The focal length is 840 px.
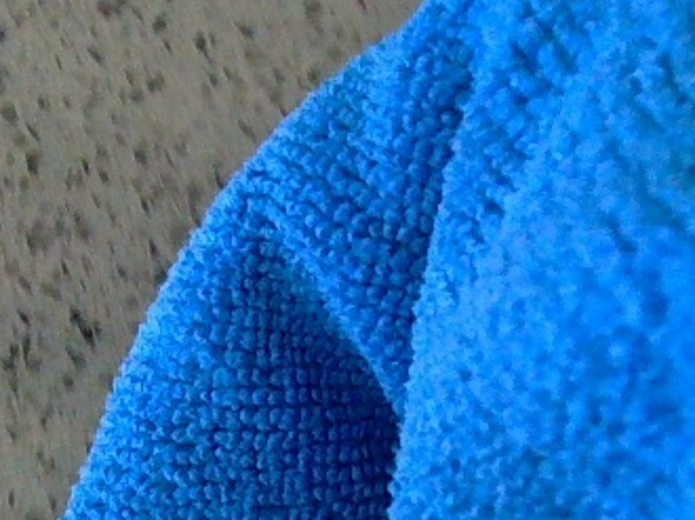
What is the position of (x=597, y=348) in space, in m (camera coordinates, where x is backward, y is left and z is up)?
(-0.054, -0.016, -0.006)

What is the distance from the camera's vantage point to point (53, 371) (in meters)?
0.114

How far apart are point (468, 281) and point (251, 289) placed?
0.026 m

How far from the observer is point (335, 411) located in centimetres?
8.2

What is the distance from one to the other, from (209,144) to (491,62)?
0.053 meters

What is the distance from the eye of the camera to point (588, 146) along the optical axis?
0.061 meters

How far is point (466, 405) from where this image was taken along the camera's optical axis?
2.45 inches

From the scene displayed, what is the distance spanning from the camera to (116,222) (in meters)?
0.115

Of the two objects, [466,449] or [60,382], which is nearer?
[466,449]

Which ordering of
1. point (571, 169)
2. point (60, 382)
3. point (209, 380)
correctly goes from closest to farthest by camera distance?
point (571, 169) < point (209, 380) < point (60, 382)

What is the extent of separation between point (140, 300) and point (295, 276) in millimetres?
38

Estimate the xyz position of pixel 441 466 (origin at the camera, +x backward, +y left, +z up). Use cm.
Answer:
(-6.3, -0.7, -1.6)

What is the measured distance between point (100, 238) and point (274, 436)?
47mm

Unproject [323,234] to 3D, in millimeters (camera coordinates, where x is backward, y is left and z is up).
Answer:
(-80, 2, 2)

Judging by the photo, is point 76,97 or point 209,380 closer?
point 209,380

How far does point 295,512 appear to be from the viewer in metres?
0.080

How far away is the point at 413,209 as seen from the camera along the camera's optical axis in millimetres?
75

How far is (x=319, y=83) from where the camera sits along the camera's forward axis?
11.3 centimetres

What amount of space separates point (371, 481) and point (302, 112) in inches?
1.51

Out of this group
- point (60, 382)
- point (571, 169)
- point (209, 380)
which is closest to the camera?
point (571, 169)

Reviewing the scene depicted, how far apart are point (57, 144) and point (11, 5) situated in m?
0.020

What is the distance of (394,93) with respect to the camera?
7.8 cm
